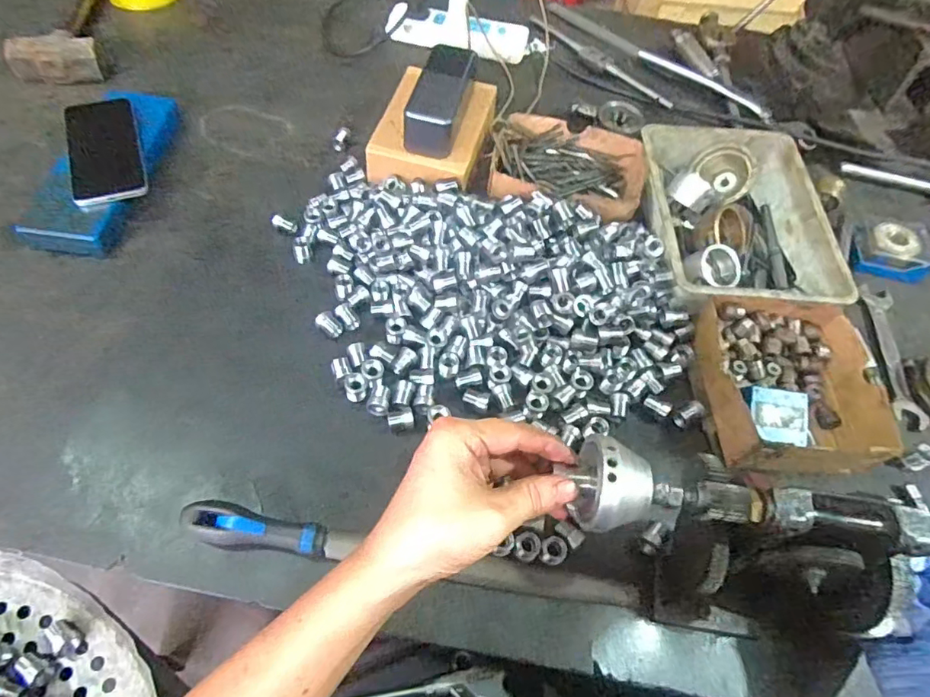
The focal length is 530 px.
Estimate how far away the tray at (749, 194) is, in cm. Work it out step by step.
Edges: (642, 130), (856, 301)
Physical span: about 29.9 cm
Span in pixels = sqrt((856 - 642)^2 + (301 - 130)^2) = 274 px
Depth = focal length * physical span / span in pixels = 530 * 29.9 / 274 = 57.8 cm
